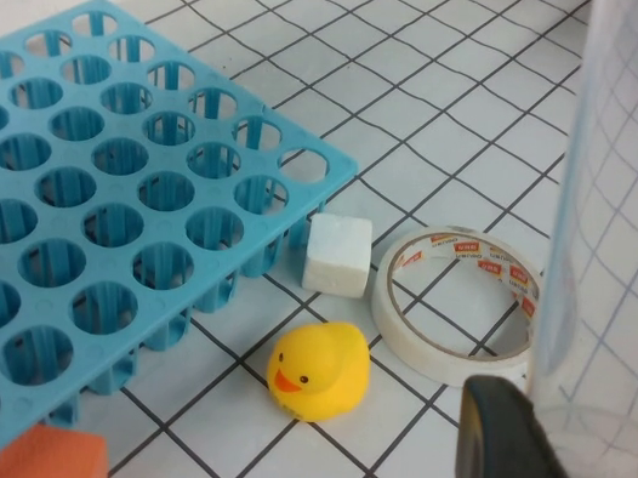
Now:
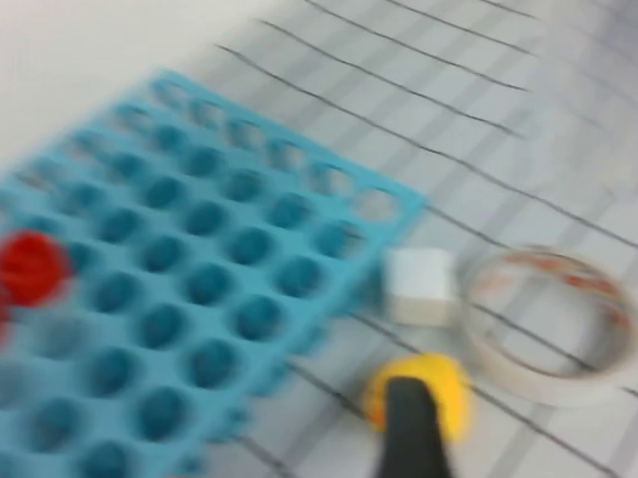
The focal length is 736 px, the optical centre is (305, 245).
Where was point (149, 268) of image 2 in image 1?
[50, 201]
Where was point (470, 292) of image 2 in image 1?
[389, 267]
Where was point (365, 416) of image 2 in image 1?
[265, 381]
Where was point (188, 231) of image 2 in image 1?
[99, 167]
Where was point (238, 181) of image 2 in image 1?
[161, 123]
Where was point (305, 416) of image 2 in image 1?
[201, 375]
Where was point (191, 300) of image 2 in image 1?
[92, 239]
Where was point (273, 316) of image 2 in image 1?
[183, 267]
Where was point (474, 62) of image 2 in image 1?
[423, 41]
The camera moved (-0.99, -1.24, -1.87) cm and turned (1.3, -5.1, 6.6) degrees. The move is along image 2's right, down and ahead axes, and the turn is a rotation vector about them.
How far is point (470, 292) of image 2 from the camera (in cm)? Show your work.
Match in image 1: (389, 267)
Lens distortion: small
Without the rotation = (389, 267) rotated by (-1.3, 5.1, -6.6) degrees = (459, 270)
Parallax in y = 270 − 292 = -22 px
Pixels from centre = 270 − 245 = 25 px
Depth = (focal length × move down − pixels from centre × move ahead) / parallax = (736 × (-1.24) − 25 × (-1.87)) / (-22) = (-912.64 − (-46.75)) / (-22) = -865.89 / (-22) = 39.4 cm
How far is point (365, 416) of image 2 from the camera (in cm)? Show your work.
Match in image 1: (265, 381)
Lens distortion: small
Without the rotation = (265, 381) rotated by (-1.3, 5.1, -6.6) degrees = (347, 398)
Parallax in x = 347 − 365 = -18 px
Pixels from centre = 347 − 305 = 42 px
Depth = (focal length × move right − pixels from centre × move ahead) / parallax = (736 × (-0.99) − 42 × (-1.87)) / (-18) = (-728.64 − (-78.54)) / (-18) = -650.1 / (-18) = 36.1 cm
